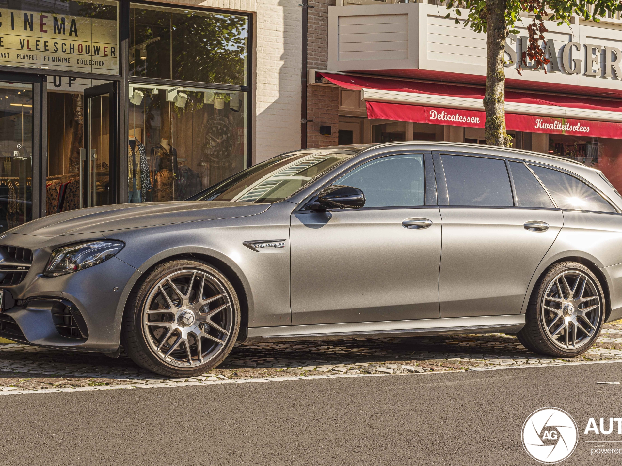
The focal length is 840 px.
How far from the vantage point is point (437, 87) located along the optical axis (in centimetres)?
1389

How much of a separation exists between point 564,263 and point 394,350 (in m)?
1.54

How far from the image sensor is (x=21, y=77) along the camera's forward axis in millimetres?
11789

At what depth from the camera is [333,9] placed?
1356 centimetres

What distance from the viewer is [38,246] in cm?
522

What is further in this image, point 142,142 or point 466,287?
point 142,142

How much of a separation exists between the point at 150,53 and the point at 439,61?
15.1 feet

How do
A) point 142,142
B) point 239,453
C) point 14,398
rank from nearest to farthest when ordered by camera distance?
point 239,453 < point 14,398 < point 142,142

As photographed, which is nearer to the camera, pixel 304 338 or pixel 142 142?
pixel 304 338

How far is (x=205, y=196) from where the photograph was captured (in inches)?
259

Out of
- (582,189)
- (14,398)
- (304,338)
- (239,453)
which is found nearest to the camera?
(239,453)

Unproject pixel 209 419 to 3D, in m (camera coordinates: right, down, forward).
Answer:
(-0.53, 0.97, 4.37)

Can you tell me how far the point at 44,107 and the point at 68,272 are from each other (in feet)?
24.7

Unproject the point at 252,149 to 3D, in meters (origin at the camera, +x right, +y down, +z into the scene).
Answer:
(-0.93, -1.33, 13.30)

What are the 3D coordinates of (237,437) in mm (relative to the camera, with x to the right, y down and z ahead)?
(-352, 985, 4029)

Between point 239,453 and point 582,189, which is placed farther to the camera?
point 582,189

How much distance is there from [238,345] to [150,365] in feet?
5.60

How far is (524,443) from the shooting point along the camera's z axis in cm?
401

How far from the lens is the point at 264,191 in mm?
6053

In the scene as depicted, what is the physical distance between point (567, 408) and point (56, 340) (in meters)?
3.07

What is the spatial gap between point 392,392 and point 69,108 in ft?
28.4

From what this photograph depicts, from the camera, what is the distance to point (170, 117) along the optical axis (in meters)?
12.7

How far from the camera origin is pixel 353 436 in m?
4.08
